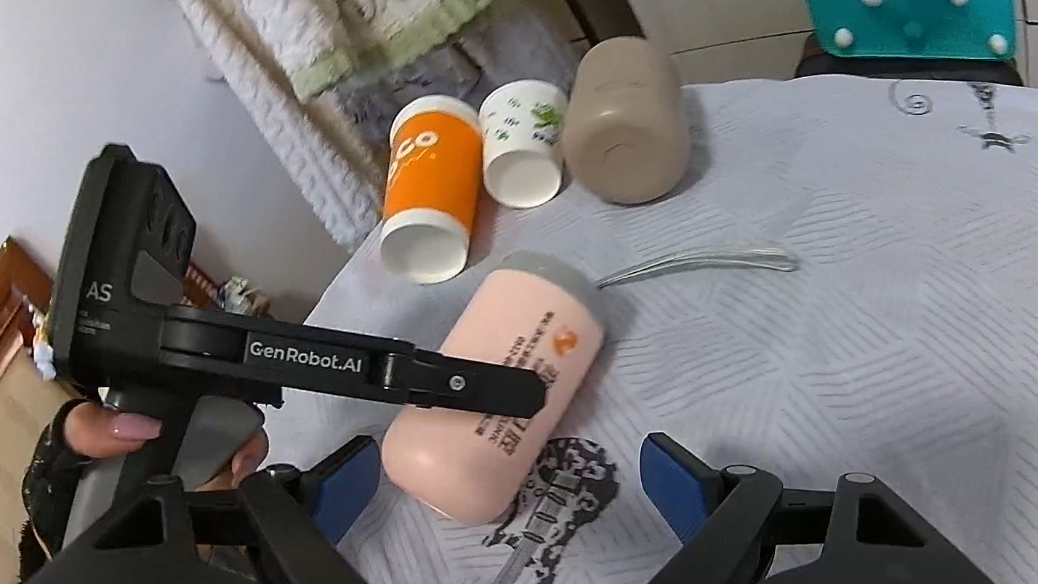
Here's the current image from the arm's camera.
Please work out how wide the orange paper cup located at 437,135 is.
6 centimeters
Tell me: the orange paper cup located at 437,135 or the pink bottle-like cup located at 538,316, which is nearer the camera?
the pink bottle-like cup
